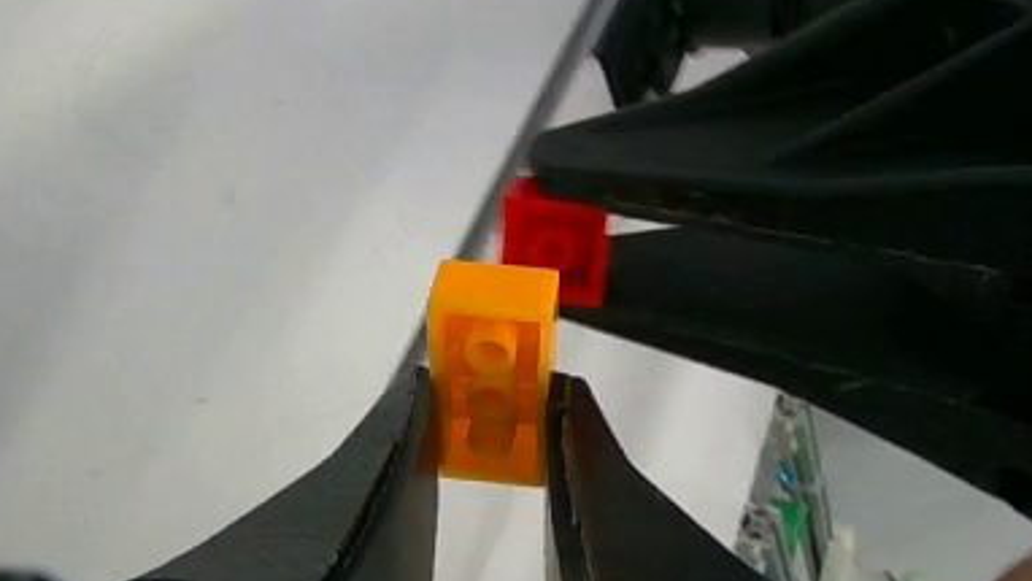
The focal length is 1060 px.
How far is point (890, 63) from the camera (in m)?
0.17
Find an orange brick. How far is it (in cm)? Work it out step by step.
Pixel: (493, 374)
Edge pixels: (480, 479), (495, 263)
Size in the image = sqrt((495 - 480)^2 + (479 - 263)^2) = 217 px
Actual size: about 3.1 cm
Distance = focal length * actual size / size in the image = 1060 * 3.1 / 217 = 15.1 cm
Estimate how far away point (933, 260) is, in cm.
14.0
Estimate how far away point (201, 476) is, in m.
0.30
